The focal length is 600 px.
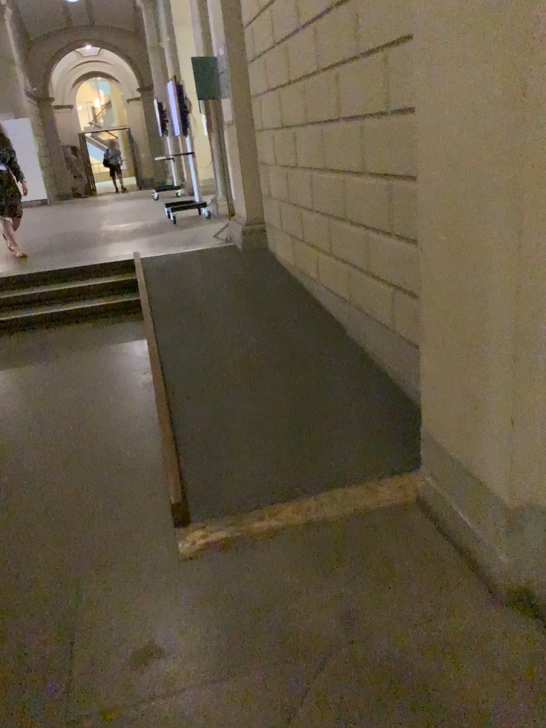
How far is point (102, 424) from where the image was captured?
3.40 m

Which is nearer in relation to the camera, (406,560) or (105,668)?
(105,668)

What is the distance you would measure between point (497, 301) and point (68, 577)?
68.3 inches

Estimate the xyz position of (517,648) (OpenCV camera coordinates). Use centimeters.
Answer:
(69, 82, 169)

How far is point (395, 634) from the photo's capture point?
178 centimetres

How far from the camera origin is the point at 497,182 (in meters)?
1.52

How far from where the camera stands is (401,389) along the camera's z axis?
3145mm

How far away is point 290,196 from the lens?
15.4 ft

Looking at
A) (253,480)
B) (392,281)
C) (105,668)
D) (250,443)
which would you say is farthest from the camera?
(392,281)

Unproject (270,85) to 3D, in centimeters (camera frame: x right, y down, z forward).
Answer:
(-1, -214, 477)

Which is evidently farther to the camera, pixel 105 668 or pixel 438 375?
pixel 438 375

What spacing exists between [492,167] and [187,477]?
1774 millimetres

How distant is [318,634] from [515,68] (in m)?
1.61

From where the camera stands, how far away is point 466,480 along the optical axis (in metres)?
1.99

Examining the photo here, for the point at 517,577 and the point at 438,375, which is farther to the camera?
the point at 438,375

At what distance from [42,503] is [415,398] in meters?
1.82

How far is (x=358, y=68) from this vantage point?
296 cm

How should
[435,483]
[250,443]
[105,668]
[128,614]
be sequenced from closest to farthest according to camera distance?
[105,668]
[128,614]
[435,483]
[250,443]

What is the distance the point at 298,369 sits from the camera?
350 centimetres

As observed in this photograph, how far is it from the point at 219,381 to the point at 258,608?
1.66 metres

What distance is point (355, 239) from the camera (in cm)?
350

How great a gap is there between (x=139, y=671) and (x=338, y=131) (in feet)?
9.34

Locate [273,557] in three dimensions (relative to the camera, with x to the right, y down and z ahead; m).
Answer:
(0.00, 0.73, 2.17)
